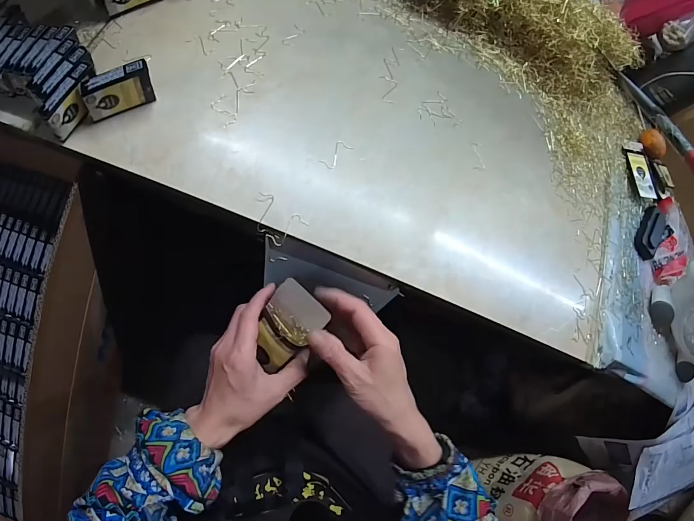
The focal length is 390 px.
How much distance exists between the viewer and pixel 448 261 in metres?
0.42

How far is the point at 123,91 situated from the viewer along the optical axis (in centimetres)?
32.3

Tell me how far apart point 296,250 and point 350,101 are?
0.19 metres

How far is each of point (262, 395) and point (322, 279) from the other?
0.14 meters

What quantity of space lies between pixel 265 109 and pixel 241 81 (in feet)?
0.16

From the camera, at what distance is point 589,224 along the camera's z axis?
49.6 centimetres

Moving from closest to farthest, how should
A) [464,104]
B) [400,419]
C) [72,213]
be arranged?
1. [400,419]
2. [72,213]
3. [464,104]

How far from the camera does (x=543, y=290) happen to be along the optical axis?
17.74 inches

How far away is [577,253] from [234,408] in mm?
476

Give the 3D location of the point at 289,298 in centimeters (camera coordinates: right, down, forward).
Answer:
(-5.4, 3.5, 36.3)

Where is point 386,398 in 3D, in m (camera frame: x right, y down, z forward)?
(0.033, 0.118, 0.320)

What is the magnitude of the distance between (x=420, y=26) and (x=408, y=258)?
34.4 centimetres

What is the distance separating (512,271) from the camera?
17.46 inches

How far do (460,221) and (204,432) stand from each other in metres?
0.35

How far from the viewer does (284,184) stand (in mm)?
388

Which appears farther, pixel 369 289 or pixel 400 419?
pixel 369 289

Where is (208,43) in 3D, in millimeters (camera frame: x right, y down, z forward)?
(-165, -262, 394)

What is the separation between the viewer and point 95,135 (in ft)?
1.12

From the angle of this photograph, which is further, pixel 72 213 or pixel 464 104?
pixel 464 104

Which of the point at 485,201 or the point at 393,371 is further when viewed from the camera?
the point at 485,201

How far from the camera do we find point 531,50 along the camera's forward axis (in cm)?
51.2

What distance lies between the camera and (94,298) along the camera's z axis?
0.49 m

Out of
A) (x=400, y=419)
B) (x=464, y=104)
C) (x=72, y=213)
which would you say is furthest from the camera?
(x=464, y=104)
